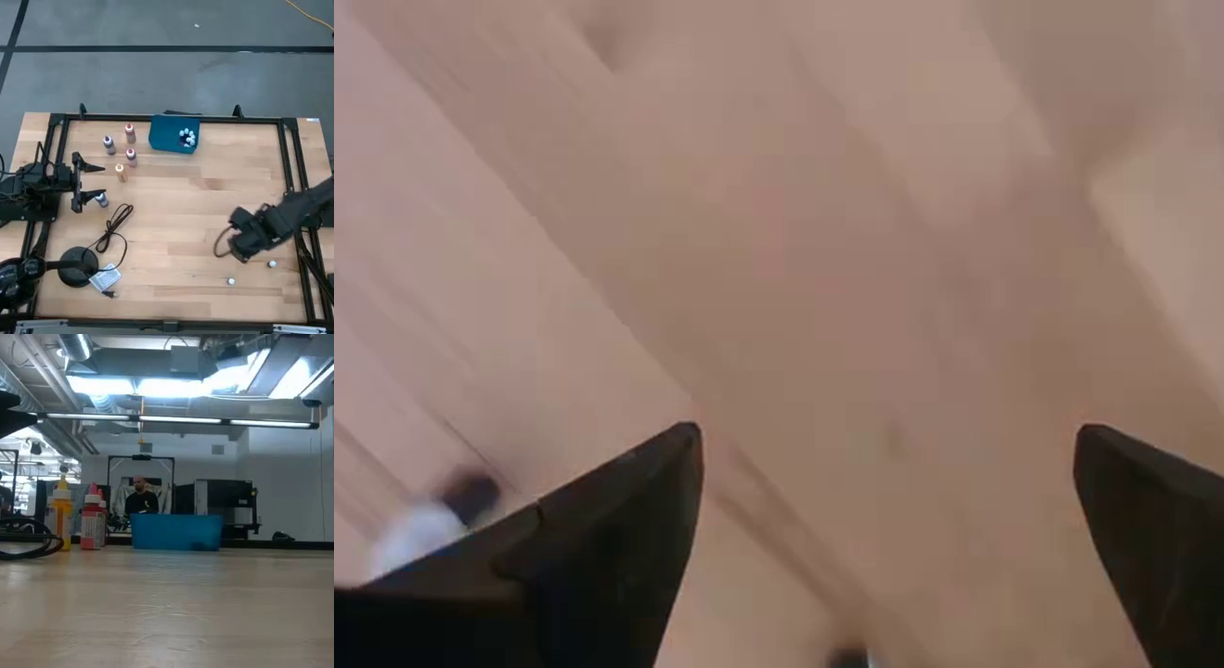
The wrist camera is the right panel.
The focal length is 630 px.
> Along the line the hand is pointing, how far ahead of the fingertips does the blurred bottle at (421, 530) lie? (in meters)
approx. 0.082 meters
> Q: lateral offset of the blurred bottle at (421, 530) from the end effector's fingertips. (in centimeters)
15.7 centimeters left
